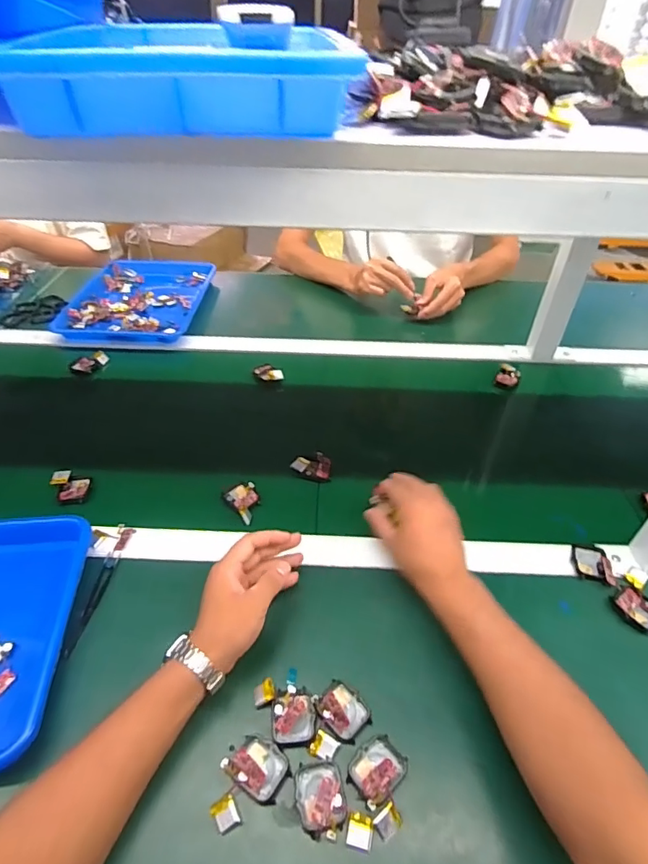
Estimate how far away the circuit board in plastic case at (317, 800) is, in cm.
39.6
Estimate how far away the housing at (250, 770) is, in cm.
41.2
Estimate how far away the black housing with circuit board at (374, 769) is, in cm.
40.8
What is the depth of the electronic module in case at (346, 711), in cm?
44.0
